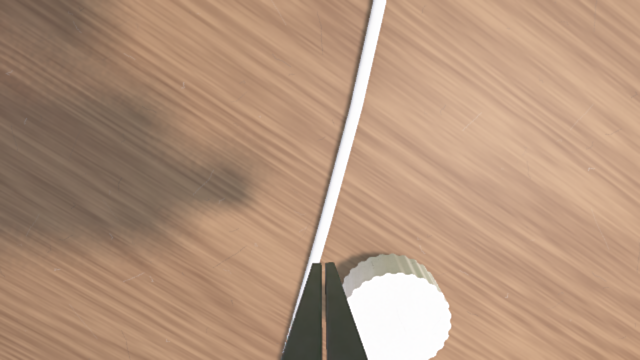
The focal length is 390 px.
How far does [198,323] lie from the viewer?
20.0cm

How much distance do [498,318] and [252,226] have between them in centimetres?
13.3

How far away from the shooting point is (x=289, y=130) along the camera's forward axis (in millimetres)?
176

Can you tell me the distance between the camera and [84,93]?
173mm

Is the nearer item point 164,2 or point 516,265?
point 164,2

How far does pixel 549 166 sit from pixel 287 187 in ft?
0.399

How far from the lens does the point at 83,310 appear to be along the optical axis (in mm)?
199

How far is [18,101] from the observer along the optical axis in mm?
175

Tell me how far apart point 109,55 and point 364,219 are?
0.447 feet

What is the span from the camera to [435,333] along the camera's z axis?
0.177m

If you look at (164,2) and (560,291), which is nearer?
(164,2)

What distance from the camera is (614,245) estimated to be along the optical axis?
187mm

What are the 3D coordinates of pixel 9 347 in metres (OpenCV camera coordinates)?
(-0.165, 0.089, 0.205)

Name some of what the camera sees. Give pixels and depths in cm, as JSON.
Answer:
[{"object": "cap", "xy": [397, 308], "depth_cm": 17.4}]

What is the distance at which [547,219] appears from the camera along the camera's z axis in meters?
0.184

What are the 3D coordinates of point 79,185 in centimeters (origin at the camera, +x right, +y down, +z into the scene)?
(-11.4, 0.3, 18.3)

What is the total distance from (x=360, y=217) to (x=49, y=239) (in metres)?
0.153

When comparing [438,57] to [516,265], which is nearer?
[438,57]
